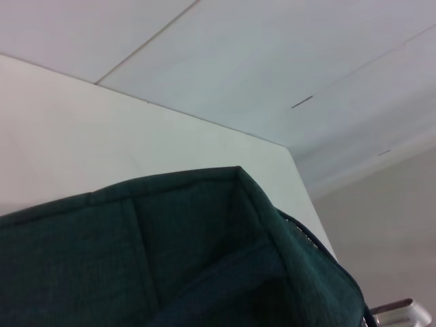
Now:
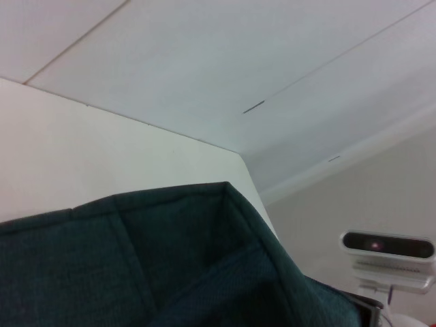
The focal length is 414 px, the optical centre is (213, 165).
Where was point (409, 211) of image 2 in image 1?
out of view
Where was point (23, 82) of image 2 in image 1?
[94, 83]
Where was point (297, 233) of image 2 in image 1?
[344, 228]
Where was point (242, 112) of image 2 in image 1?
[290, 107]
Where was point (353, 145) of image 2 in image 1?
[405, 140]
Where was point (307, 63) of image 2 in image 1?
[356, 59]
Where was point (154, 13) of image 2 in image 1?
[210, 19]
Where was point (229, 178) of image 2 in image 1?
[276, 171]
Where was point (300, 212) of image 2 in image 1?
[347, 206]
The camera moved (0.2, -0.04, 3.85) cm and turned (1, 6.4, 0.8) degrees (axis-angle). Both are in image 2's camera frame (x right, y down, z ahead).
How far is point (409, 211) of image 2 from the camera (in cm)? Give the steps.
Same point in image 1: out of view, so can't triangulate
Depth ≈ 141.5 cm
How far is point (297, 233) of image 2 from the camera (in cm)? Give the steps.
Same point in image 1: (344, 228)
Lens distortion: small
Without the rotation = (344, 228) rotated by (-1, -6.4, -0.8) degrees = (296, 232)
Disparity in x = 296 - 297 = -1 px, too small to triangulate
Depth ≈ 156.5 cm
